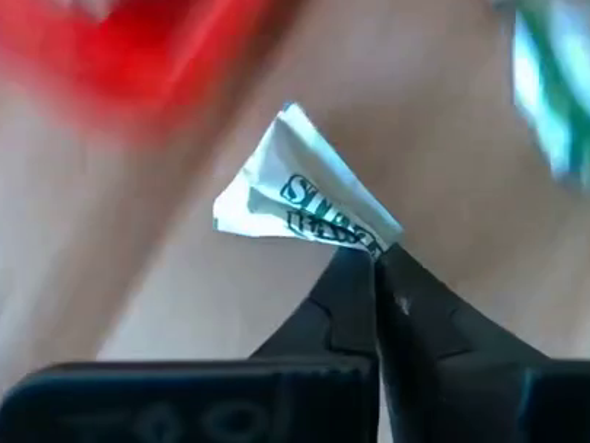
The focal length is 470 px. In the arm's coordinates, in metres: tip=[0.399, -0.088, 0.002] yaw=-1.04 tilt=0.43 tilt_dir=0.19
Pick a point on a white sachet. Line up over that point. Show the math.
White sachet: pixel (295, 195)
Where the gripper would land: (376, 267)
Error right in the picture ≈ -0.020 m
Error up in the picture ≈ 0.016 m
Picture right, in the arm's axes = (cos(yaw), sin(yaw)) = (cos(-1.04), sin(-1.04)) = (0.506, -0.862)
Picture up, in the arm's axes = (-sin(yaw), cos(yaw)) = (0.862, 0.506)
Move = error right × picture right + error up × picture up = -0.020 × (0.506, -0.862) + 0.016 × (0.862, 0.506) = (0.004, 0.025) m
Target = tip + move = (0.399, -0.088) + (0.004, 0.025) = (0.403, -0.063) m
Length of the move = √(0.004² + 0.025²) = 0.025 m
Lined up before moving (within 0.02 m)? 0.025 ≥ 0.02, so no
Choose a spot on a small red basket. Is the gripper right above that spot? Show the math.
Small red basket: pixel (127, 69)
Where the gripper would land: (376, 267)
Error right in the picture ≈ -0.055 m
Error up in the picture ≈ 0.044 m
Picture right, in the arm's axes = (cos(yaw), sin(yaw)) = (cos(-1.04), sin(-1.04)) = (0.506, -0.862)
Picture up, in the arm's axes = (-sin(yaw), cos(yaw)) = (0.862, 0.506)
Move = error right × picture right + error up × picture up = -0.055 × (0.506, -0.862) + 0.044 × (0.862, 0.506) = (0.010, 0.070) m
Target = tip + move = (0.399, -0.088) + (0.010, 0.070) = (0.409, -0.018) m
Length of the move = √(0.010² + 0.070²) = 0.071 m
Lined up (within 0.02 m)? 0.071 ≥ 0.02, so no
